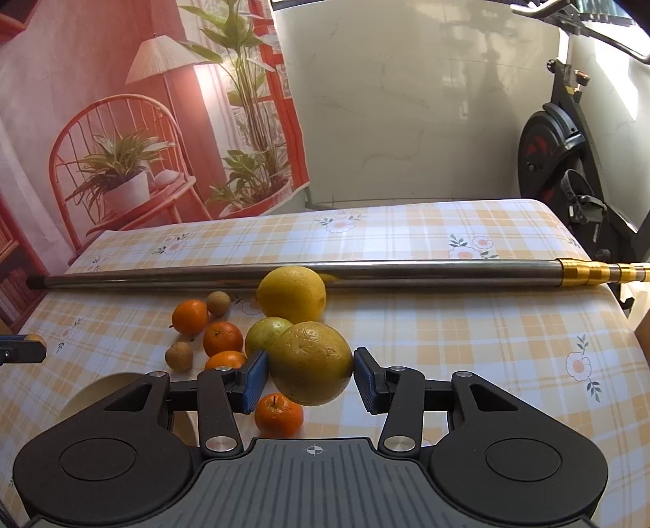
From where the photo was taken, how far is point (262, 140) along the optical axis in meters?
1.003

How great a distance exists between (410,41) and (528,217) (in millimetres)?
1038

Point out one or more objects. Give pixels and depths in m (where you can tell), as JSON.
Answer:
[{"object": "green citrus", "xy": [266, 335], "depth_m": 0.234}, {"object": "yellow lemon", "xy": [292, 293], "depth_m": 0.258}, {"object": "long steel pole", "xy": [406, 273], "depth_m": 0.280}, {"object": "checked tablecloth", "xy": [467, 325], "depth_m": 0.246}, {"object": "exercise bike", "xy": [564, 146]}, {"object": "large yellow-green citrus", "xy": [310, 363], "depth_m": 0.123}]

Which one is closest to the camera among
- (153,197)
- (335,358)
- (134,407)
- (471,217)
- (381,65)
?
(134,407)

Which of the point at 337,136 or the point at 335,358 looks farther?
the point at 337,136

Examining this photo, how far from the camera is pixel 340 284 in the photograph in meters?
0.303

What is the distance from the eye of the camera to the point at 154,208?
0.790 meters

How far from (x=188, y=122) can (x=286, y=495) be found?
0.967 metres

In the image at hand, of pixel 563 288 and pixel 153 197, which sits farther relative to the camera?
pixel 153 197

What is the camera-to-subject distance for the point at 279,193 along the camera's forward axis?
45.10 inches

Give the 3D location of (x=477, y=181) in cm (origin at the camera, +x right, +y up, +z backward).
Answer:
(78.5, 48.4, -122.1)

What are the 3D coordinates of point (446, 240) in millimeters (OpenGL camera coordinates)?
(166, 54, -342)

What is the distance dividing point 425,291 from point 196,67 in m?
0.910

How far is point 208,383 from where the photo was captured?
0.084m

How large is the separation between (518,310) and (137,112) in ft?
3.051

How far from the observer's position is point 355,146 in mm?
1236

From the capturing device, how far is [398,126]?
45.13 inches

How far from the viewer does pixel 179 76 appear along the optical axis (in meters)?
0.678
